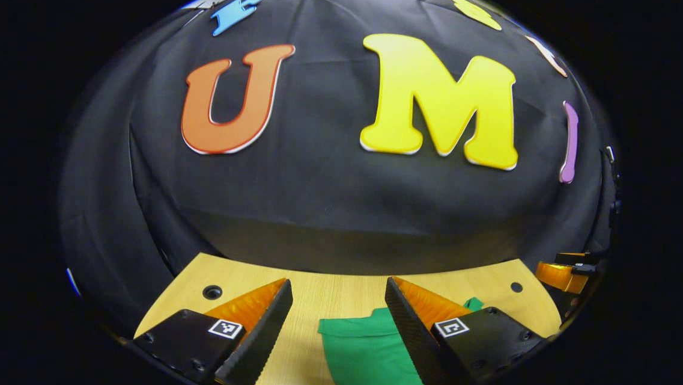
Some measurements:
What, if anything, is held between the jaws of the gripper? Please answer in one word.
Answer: Nothing
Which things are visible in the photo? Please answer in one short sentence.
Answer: A green cloth lies on a pale wooden surface between two gripper jaws, with colourful letters on a black fabric backdrop.
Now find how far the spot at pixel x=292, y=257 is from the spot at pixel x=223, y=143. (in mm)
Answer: 334
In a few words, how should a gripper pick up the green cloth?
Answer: Pinch a fold and lift gently.
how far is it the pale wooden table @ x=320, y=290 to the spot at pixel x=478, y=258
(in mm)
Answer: 457
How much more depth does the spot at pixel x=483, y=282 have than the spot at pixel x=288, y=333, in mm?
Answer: 111
